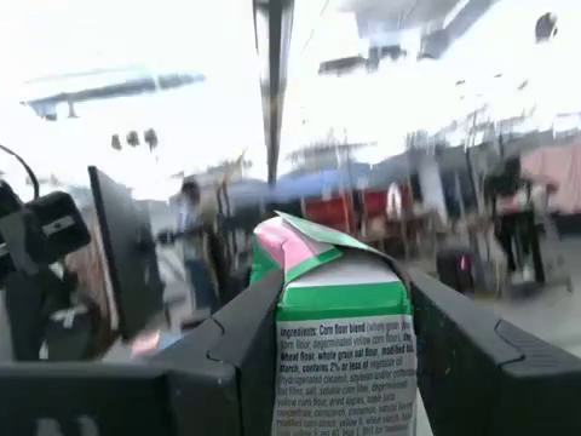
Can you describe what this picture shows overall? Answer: A dark gripper holds a small package up close to the camera, with its printed text facing us. Behind it is a blurry, brightly lit indoor space that looks like a busy lab or workshop, with a monitor, equipment and clutter. The ceiling is so bright that it is mostly washed out.
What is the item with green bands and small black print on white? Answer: It is a small food package, apparently a cereal box, with its ingredients list showing.
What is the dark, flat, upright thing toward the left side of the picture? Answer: It looks like a monitor
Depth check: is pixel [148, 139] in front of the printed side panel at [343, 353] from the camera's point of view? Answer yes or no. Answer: no
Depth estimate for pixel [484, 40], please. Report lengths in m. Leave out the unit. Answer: 4.37
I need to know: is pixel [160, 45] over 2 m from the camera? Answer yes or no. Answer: yes
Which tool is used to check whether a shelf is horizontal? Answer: A spirit level
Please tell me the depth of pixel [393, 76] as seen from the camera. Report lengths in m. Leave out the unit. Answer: 4.61
